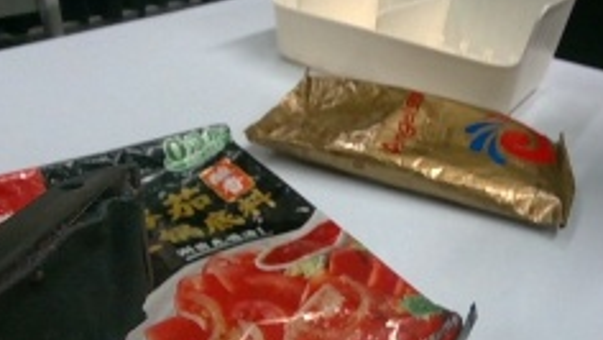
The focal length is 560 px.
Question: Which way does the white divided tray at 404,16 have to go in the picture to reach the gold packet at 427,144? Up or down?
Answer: Down

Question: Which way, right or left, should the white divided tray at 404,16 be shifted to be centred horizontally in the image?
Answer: Left

